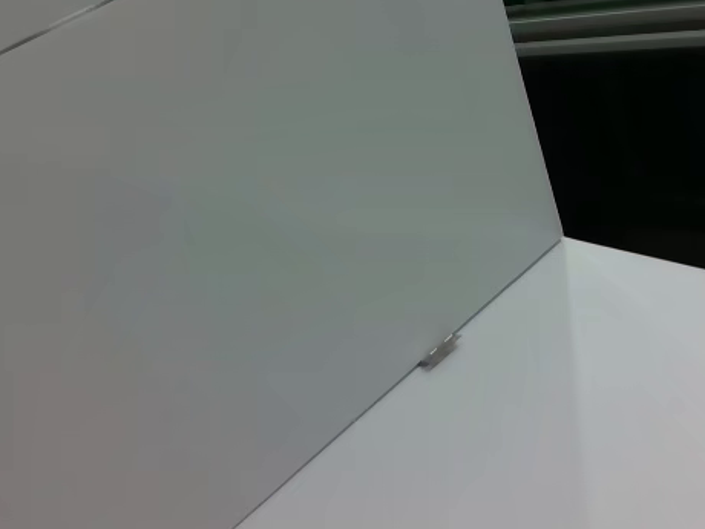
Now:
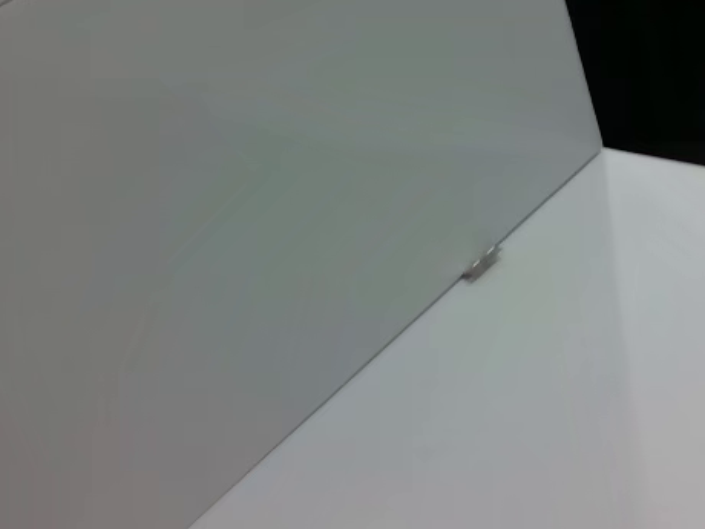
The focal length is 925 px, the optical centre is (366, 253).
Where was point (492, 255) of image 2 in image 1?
[450, 343]
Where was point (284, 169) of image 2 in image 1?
[236, 252]
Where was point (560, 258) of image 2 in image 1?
[518, 348]
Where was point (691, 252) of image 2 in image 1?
[650, 346]
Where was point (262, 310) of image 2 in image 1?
[208, 397]
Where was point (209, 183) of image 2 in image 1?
[156, 265]
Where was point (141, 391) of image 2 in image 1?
[74, 483]
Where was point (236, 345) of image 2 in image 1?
[179, 435]
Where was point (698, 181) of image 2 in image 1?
[657, 273]
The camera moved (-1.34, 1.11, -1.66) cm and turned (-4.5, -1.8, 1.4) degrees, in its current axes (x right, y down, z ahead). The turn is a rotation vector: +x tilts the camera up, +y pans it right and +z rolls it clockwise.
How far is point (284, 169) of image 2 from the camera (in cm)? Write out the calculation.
In image 1: (236, 252)
Lens distortion: small
Without the rotation = (236, 252) rotated by (4.5, 1.8, -1.4) degrees = (264, 182)
Disparity in x = 264 - 284 = -20 px
Pixels from centre = 264 - 366 = -102 px
Depth = (focal length * move right - pixels from centre * move ahead) / disparity = (925 * (-1.34) - (-102) * (-1.66)) / (-20) = (-1239.5 - 169.32) / (-20) = -1408.82 / (-20) = 70.4 cm
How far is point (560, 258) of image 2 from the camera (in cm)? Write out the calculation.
In image 1: (518, 348)
Lens distortion: small
Without the rotation = (518, 348) rotated by (4.5, 1.8, -1.4) degrees = (549, 271)
Disparity in y = 271 - 258 = 13 px
Pixels from centre = 271 - 253 = 18 px
Depth = (focal length * move down - pixels from centre * move ahead) / disparity = (925 * 1.11 - 18 * (-1.66)) / 13 = (1026.75 - (-29.88)) / 13 = 1056.63 / 13 = 81.3 cm
